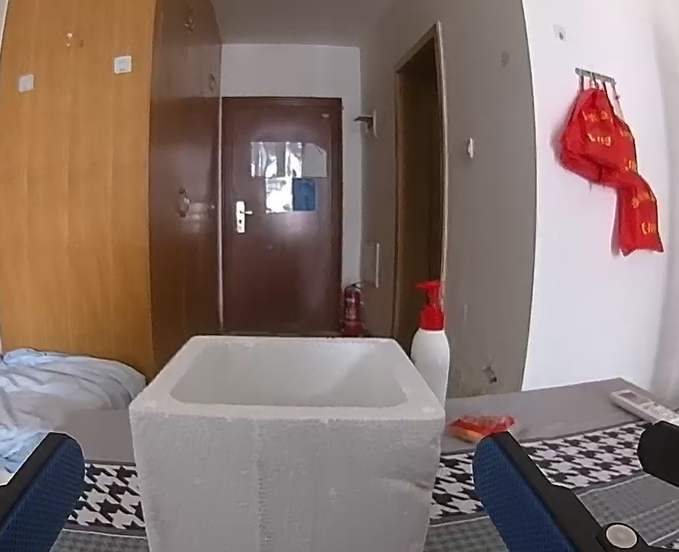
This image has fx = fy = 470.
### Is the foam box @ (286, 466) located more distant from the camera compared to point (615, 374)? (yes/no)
no

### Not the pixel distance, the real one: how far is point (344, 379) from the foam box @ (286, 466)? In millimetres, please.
164

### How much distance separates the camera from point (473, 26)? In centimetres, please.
181.6

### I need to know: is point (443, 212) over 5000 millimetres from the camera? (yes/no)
no

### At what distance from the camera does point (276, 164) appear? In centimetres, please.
393.7

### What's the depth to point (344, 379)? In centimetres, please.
39.6

